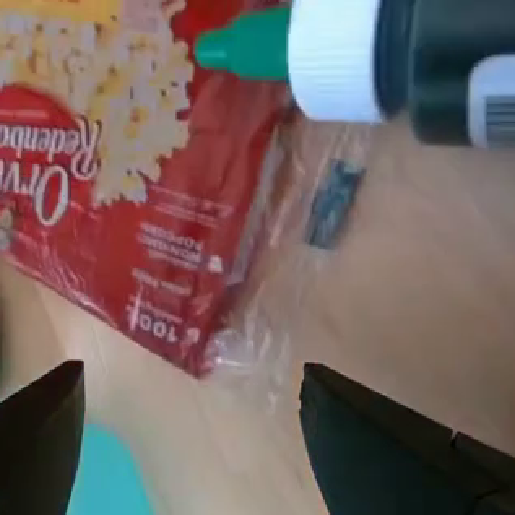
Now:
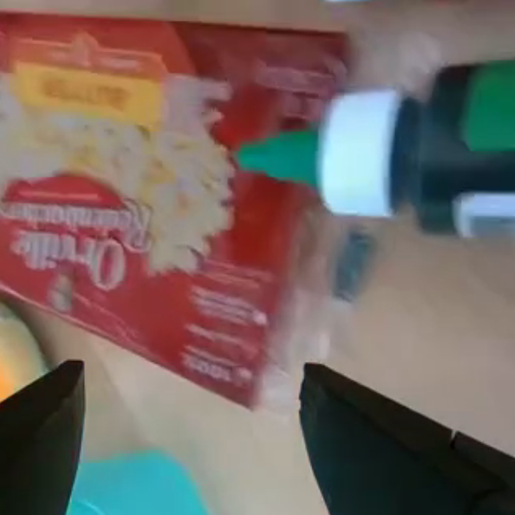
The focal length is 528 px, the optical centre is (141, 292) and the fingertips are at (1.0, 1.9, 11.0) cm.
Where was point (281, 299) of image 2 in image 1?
[241, 240]
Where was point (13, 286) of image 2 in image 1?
out of view
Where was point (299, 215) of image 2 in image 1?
[269, 131]
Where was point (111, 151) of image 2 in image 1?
[63, 57]
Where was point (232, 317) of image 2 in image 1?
[182, 261]
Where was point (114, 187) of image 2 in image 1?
[63, 101]
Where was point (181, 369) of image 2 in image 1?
[124, 325]
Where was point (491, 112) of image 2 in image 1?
out of view
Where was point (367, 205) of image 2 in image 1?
[351, 105]
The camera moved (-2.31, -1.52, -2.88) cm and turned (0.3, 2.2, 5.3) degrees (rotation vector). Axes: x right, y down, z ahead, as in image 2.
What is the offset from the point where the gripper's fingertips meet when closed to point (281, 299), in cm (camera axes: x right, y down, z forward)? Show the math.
In image 1: (241, 240)
Lens distortion: small
Without the rotation = (241, 240) rotated by (-0.3, -2.2, -5.3) degrees = (215, 235)
Shift in x = 215 - 281 = -66 px
Pixels from centre = 215 - 141 = 74 px
Depth = (focal length × move right - pixels from centre × move ahead) / shift = (528 × (-2.31) - 74 × (-2.88)) / (-66) = (-1219.68 - (-213.12)) / (-66) = -1006.56 / (-66) = 15.3 cm
Right of the camera = (x - centre x) × depth / focal length = (281 - 141) × 15.3 / 528 = 4.1 cm
Down from the camera = (y - centre y) × depth / focal length = (299 - 292) × 15.3 / 528 = 0.2 cm
Offset = (right, down, depth) - fingertips = (4.1, 0.2, 15.3) - (1.0, 1.9, 11.0) = (3.1, -1.7, 4.3) cm
If I closed now, would that point be between the fingertips? no
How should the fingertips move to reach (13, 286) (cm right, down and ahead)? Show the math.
In image 1: out of view, so can't triangulate
Depth by eye ≈ 21.2 cm
Right of the camera = (x - centre x) × depth / focal length = (13 - 141) × 21.2 / 528 = -5.1 cm
Down from the camera = (y - centre y) × depth / focal length = (286 - 292) × 21.2 / 528 = -0.2 cm
Offset = (right, down, depth) - fingertips = (-5.1, -0.2, 21.2) - (1.0, 1.9, 11.0) = (-6.1, -2.1, 10.2) cm
If I closed now, would that point be between the fingertips? no
